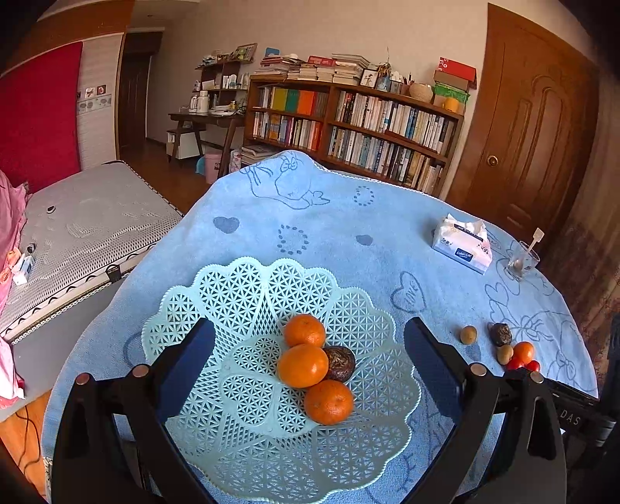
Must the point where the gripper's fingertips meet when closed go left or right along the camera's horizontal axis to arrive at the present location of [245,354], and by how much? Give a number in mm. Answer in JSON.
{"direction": "left", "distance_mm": 57}

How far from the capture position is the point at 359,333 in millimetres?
225

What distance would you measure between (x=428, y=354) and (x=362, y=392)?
0.130 metres

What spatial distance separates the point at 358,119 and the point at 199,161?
6.299 ft

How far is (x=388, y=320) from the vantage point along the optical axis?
21.3 centimetres

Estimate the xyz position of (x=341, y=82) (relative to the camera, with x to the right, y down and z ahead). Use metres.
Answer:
(0.209, -1.066, 1.192)

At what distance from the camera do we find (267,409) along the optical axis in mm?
164

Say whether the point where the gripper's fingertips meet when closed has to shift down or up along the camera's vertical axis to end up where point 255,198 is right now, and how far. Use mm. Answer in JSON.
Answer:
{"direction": "up", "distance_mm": 123}

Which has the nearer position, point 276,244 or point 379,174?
point 276,244

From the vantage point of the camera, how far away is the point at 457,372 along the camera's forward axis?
0.212 ft

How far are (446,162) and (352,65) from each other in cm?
80.2

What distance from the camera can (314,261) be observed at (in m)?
0.326

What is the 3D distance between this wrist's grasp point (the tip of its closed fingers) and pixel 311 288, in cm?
11.6

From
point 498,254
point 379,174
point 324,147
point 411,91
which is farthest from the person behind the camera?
point 324,147

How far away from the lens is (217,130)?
2438 mm

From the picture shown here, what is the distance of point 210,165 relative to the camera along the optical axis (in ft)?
7.355

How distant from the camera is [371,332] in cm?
22.0

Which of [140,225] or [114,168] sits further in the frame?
[114,168]

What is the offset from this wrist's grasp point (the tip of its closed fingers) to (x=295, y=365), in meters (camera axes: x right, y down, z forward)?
(-0.009, 0.051, 0.040)

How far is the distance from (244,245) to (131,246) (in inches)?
31.83

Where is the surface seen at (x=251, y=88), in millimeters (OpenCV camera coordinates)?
(-469, -1379, 1607)

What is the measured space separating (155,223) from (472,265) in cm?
116.2

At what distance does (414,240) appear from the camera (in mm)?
425

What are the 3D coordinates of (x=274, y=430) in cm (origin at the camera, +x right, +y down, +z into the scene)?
(-2.6, 14.0, 15.1)

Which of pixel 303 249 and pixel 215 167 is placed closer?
pixel 303 249

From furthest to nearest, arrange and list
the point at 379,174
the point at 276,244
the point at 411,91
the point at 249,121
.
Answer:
the point at 249,121 > the point at 379,174 > the point at 411,91 > the point at 276,244

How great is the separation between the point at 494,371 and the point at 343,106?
1.582m
